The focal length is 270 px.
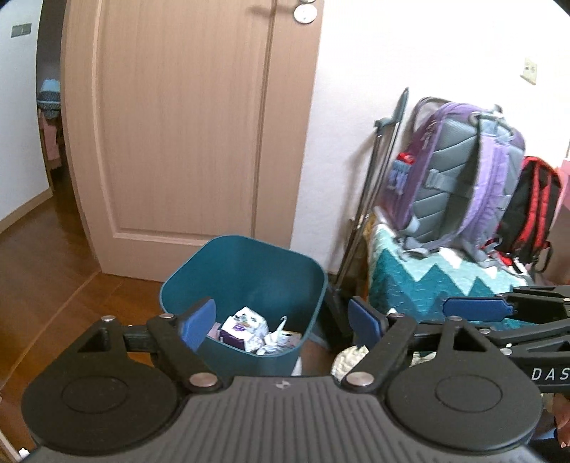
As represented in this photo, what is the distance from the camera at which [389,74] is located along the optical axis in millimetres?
598

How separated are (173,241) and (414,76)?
915 mm

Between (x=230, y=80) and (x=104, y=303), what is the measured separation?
85.8 cm

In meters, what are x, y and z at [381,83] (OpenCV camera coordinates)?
(0.277, -0.434, 0.620)

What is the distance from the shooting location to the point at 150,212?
805mm

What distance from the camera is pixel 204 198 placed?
0.780 metres

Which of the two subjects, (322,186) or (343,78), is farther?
(322,186)

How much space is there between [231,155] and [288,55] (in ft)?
1.031

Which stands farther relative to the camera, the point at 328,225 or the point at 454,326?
the point at 328,225

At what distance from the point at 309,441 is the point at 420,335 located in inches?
2.50

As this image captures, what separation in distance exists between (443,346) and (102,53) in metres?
0.918

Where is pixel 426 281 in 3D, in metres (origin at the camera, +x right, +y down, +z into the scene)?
(0.330, 0.097, 0.548)

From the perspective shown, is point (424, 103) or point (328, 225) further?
point (328, 225)

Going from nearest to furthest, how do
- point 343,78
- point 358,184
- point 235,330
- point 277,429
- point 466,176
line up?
point 277,429 < point 235,330 < point 466,176 < point 343,78 < point 358,184

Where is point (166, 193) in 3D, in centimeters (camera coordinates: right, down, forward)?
(-35.8, -14.3, 76.8)

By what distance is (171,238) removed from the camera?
0.857 metres

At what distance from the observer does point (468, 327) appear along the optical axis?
0.267ft

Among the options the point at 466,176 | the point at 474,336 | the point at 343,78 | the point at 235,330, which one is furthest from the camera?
the point at 343,78

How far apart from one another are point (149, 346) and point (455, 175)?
2.167ft

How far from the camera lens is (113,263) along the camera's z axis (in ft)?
2.994

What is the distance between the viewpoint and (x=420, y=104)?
1.968 ft

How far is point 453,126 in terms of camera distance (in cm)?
46.4

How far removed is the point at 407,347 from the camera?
8.0cm
